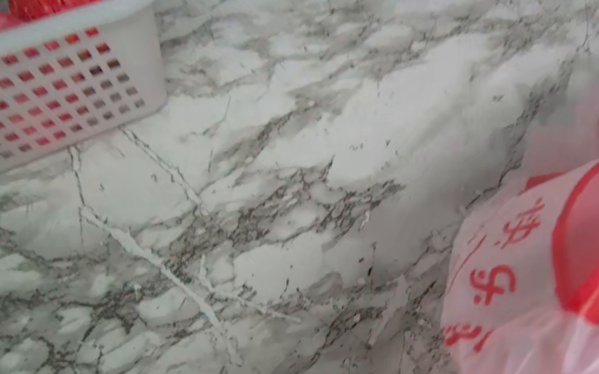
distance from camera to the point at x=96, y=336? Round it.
Approximately 31 centimeters
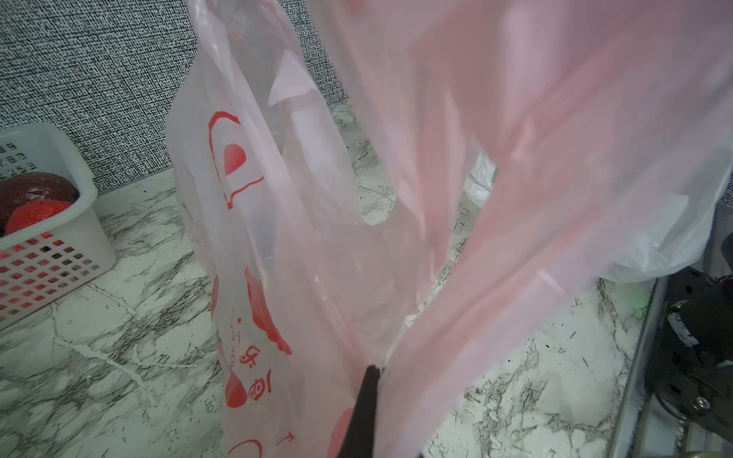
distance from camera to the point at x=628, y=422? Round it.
Approximately 24 centimeters
